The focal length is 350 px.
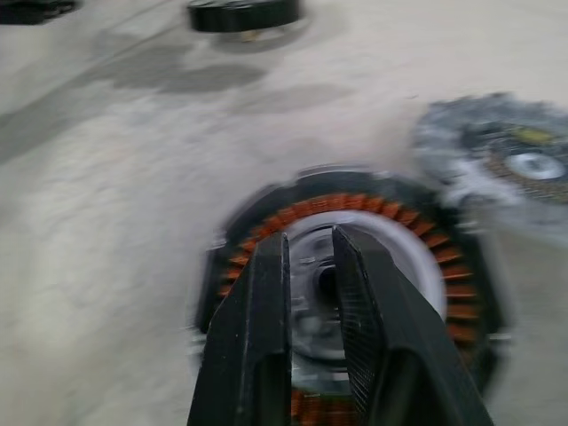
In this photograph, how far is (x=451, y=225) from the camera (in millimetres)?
113

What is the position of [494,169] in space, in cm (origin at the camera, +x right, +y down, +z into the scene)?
(7.9, -1.7, 12.8)

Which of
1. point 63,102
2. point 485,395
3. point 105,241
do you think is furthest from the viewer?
point 63,102

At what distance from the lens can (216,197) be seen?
167mm

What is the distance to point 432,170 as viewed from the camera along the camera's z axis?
120mm

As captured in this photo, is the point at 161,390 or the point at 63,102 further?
the point at 63,102

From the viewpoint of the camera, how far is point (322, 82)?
206mm

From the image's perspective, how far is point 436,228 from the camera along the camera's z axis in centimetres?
11.6

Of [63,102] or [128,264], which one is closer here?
[128,264]

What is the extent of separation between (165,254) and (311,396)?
9.2cm

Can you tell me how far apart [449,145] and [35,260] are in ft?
0.63

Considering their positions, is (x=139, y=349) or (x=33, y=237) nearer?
(x=139, y=349)

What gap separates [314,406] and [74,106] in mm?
253

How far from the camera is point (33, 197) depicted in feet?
0.63

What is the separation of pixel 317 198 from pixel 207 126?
0.10m

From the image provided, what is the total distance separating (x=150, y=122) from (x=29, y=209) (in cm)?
8.2

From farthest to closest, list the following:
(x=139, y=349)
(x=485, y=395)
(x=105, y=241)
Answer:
(x=105, y=241), (x=139, y=349), (x=485, y=395)

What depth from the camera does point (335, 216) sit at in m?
0.12

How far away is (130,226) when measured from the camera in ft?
0.55

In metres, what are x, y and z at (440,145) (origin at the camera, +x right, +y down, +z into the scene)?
(0.061, -0.027, 0.132)

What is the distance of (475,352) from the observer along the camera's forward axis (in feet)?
0.31

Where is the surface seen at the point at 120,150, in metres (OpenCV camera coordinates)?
(-0.096, -0.039, 0.204)

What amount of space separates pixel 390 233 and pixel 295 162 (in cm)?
7.1
